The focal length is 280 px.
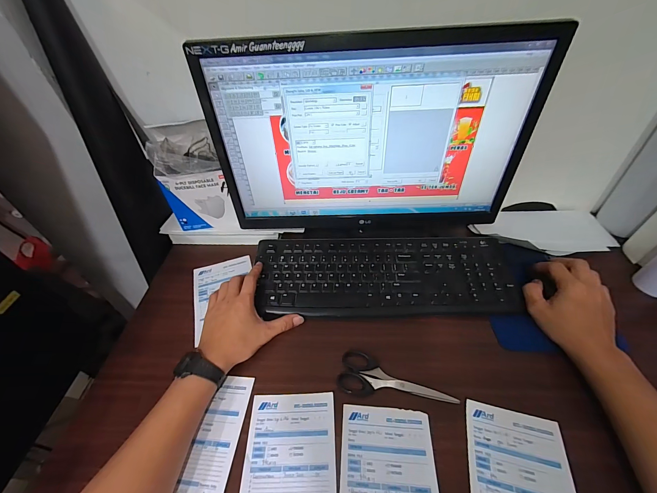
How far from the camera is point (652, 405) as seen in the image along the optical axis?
303mm

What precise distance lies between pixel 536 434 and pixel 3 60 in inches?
33.37

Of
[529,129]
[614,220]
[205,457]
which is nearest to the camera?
[205,457]

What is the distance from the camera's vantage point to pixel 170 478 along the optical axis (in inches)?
11.74

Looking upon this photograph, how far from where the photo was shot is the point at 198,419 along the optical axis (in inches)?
13.34

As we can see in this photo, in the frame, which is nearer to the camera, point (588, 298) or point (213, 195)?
point (588, 298)

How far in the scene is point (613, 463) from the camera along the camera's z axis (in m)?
0.313

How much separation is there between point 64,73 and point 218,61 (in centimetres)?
26.5

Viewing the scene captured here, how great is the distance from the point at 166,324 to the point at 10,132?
509 mm

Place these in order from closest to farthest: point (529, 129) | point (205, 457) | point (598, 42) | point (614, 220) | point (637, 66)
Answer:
1. point (205, 457)
2. point (529, 129)
3. point (637, 66)
4. point (598, 42)
5. point (614, 220)

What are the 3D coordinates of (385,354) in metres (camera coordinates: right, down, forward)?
(0.086, 0.162, 0.424)

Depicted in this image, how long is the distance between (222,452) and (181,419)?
0.214ft

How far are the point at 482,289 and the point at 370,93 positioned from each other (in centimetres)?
33.9

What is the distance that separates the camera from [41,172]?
62.9 centimetres

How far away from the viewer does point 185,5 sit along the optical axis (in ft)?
1.353

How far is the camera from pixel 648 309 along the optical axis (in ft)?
1.468

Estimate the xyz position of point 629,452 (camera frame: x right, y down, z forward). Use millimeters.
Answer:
(326, 224, 306)

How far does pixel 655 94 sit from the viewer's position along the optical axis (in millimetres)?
435

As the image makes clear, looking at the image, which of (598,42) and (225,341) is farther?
(598,42)

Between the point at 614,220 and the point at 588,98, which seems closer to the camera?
the point at 588,98

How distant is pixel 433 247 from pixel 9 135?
0.850 m

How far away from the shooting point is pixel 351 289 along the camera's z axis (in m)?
0.465

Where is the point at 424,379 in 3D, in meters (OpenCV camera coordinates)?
(0.136, 0.188, 0.401)
